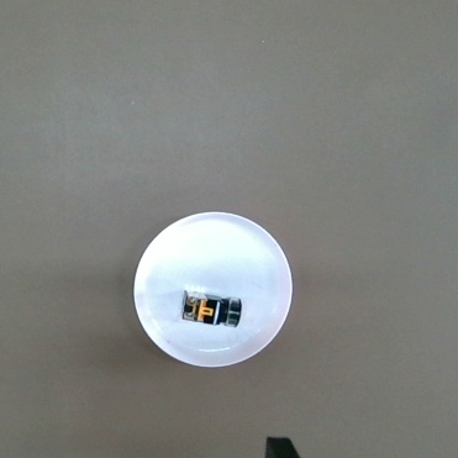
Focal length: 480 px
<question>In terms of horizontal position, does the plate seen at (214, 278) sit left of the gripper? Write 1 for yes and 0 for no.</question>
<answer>0</answer>
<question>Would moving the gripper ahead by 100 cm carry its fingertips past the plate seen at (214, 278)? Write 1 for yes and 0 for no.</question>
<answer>1</answer>
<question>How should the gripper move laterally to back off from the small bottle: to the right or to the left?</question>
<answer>Left</answer>
